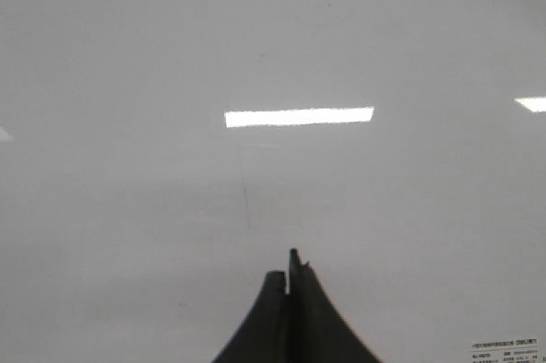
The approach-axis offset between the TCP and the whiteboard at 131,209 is nineteen centimetres.
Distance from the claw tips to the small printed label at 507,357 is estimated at thirty centimetres.
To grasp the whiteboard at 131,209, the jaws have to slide left.
